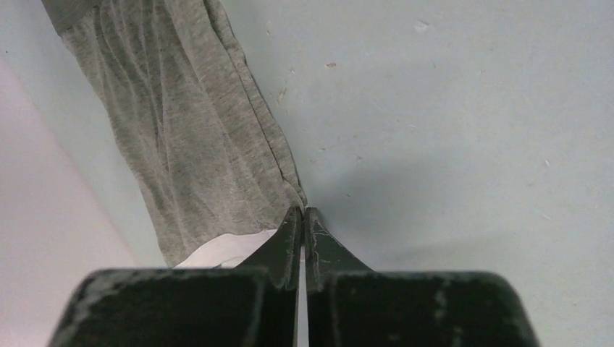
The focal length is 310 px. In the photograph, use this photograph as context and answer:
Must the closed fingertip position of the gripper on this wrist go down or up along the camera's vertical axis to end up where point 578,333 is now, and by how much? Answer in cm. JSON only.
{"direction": "down", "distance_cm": 2.9}

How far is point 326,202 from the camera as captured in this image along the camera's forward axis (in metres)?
0.143

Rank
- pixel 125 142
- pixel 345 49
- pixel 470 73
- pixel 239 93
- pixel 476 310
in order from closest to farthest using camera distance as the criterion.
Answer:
pixel 476 310 < pixel 470 73 < pixel 345 49 < pixel 239 93 < pixel 125 142

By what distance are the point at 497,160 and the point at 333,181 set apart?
0.064 m

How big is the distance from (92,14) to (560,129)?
23.7 centimetres

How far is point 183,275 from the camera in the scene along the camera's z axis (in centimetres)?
3.4

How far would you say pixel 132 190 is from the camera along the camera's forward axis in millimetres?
354

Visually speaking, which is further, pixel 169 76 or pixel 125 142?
pixel 125 142

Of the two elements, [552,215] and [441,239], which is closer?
[552,215]

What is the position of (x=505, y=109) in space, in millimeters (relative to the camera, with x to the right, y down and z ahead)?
(51, -17, 81)

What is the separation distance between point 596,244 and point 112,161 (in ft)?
1.344

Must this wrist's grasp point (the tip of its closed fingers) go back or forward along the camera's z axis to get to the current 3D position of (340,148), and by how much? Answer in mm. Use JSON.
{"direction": "back", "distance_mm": 26}

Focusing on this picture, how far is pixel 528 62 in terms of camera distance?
7.4 cm

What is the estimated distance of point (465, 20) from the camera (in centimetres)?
7.8

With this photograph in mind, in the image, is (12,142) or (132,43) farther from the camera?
(12,142)

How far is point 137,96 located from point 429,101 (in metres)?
0.176

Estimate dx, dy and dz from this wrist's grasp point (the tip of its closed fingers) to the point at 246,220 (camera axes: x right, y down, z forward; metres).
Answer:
(-0.033, 0.007, 0.025)

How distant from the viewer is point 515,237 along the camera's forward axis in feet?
0.307

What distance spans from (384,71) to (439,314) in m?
0.082

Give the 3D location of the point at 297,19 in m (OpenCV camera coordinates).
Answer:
(-0.004, -0.055, 0.111)

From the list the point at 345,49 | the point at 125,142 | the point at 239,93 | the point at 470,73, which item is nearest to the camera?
the point at 470,73

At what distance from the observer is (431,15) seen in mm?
83

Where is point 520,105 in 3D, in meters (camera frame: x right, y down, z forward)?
(0.054, -0.017, 0.078)

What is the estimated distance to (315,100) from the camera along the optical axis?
4.79 inches

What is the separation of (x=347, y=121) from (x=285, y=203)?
0.186 ft

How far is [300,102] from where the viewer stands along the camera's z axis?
0.127 metres

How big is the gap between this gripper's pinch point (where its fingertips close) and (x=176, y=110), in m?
0.093
